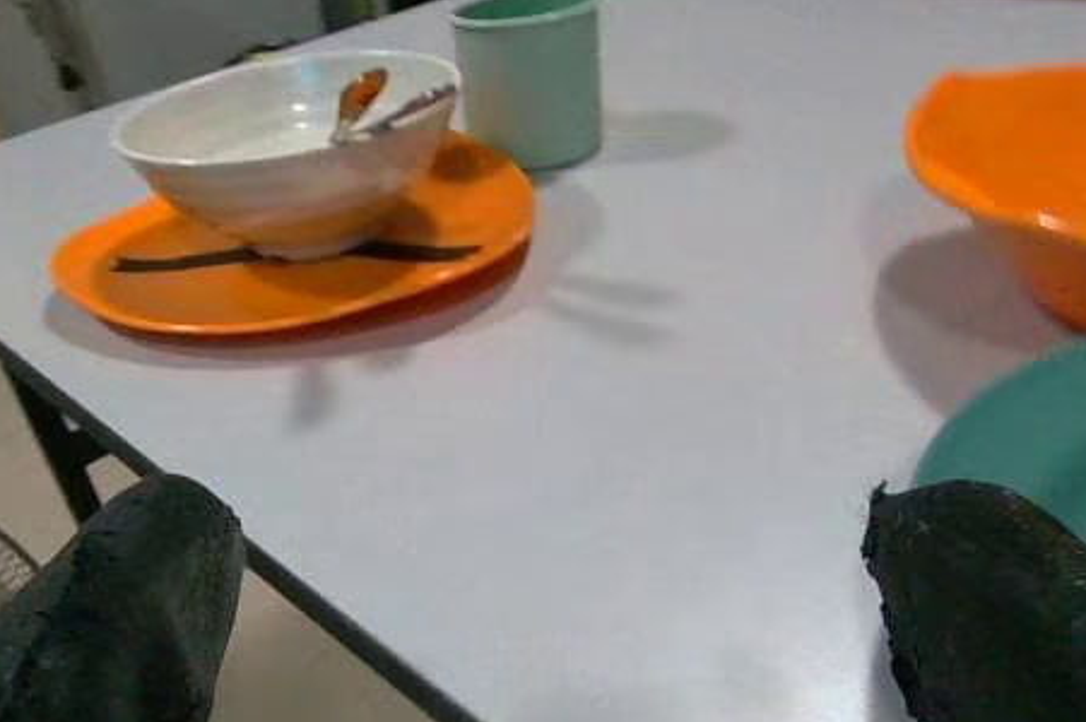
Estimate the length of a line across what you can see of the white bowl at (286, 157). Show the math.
Physical size ≈ 12.2 cm
Opposite edges: (137, 168), (435, 147)
Apparent size = √((435 - 137)² + (168 - 147)²) = 299 px
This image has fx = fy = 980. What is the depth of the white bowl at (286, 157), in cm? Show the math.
Distance = focal length · physical size / apparent size = 980 · 12.2 / 299 = 40.0 cm
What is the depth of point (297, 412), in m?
0.359
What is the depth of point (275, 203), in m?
0.402
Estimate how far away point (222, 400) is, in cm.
37.2
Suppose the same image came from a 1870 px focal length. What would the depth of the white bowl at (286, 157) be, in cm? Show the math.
Distance = focal length · physical size / apparent size = 1870 · 12.2 / 299 = 76.3 cm
